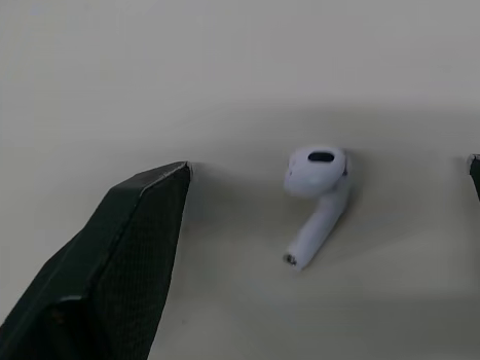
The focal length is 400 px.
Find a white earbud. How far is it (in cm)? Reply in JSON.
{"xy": [319, 169], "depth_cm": 9.3}
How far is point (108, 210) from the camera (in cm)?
6.8
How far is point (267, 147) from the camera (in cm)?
10.2
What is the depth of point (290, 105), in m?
0.104
